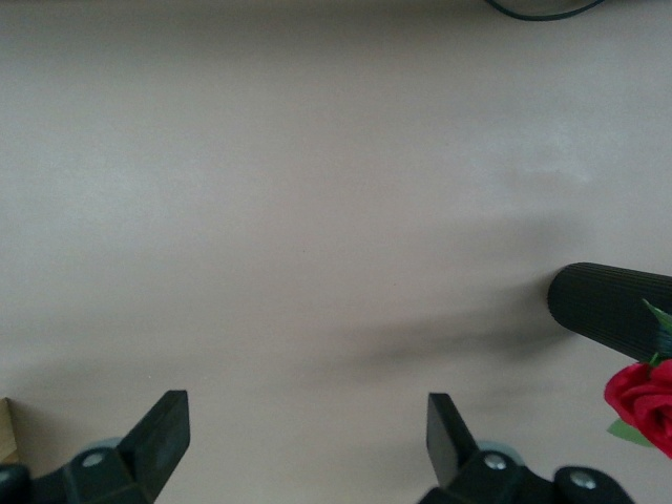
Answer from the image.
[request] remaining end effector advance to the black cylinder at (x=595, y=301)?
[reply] 29.4 centimetres
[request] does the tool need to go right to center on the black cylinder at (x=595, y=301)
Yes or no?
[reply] Yes
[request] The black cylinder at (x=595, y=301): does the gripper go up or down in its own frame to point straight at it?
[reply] Down
